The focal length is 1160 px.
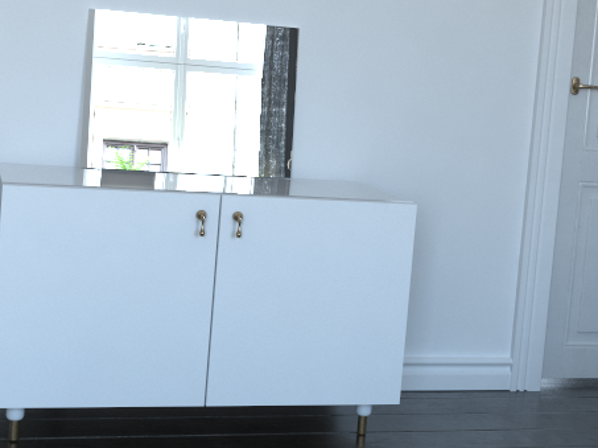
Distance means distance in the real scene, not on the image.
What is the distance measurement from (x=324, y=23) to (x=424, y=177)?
65 centimetres

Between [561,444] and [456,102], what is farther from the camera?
[456,102]

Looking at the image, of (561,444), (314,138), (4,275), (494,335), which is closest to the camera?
(4,275)

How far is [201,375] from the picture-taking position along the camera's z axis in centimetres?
338

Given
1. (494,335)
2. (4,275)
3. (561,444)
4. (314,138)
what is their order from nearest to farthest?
1. (4,275)
2. (561,444)
3. (314,138)
4. (494,335)

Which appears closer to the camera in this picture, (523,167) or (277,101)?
(277,101)

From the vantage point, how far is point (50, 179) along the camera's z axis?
6.39 metres

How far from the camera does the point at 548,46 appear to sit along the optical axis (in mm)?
4107

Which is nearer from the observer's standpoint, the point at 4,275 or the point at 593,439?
the point at 4,275

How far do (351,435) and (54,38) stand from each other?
1.55m

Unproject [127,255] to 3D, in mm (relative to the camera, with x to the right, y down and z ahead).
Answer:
(-477, 86, 3261)

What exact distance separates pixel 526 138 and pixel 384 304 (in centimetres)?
103

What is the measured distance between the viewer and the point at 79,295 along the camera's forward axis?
3.24 metres

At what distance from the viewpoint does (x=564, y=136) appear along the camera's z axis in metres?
4.18

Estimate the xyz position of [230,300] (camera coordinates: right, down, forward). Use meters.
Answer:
(-0.20, 0.22, 3.36)

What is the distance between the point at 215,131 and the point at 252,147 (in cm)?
13

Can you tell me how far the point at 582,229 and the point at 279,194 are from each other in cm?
308

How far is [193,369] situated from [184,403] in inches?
4.0

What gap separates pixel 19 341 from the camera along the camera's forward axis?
10.6 ft

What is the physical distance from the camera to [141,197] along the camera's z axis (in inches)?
128

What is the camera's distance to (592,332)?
4426 mm

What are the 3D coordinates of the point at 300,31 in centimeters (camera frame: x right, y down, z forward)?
(0, -65, 388)

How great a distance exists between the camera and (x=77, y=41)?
3680mm
